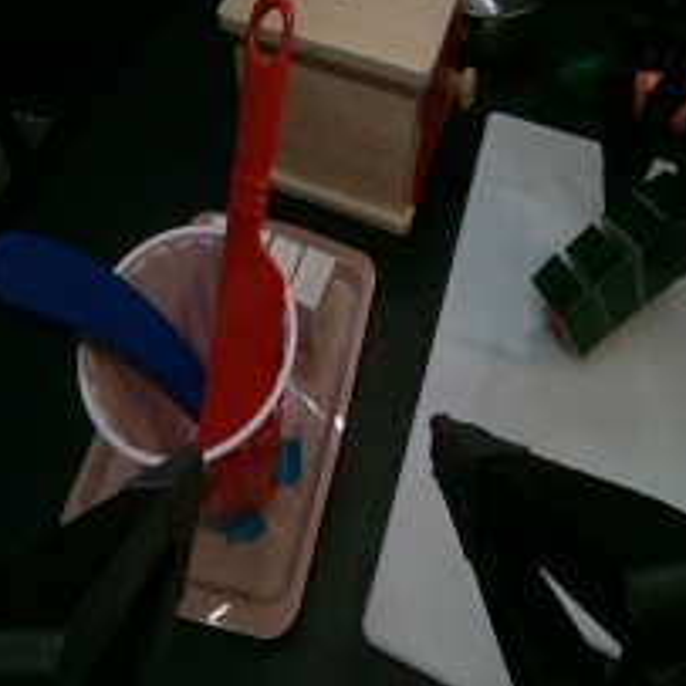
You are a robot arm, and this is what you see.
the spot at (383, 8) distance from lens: 36.5 cm
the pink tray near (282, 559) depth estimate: 30.2 cm
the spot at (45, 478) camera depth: 32.3 cm
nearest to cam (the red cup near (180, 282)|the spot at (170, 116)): The red cup near (180, 282)
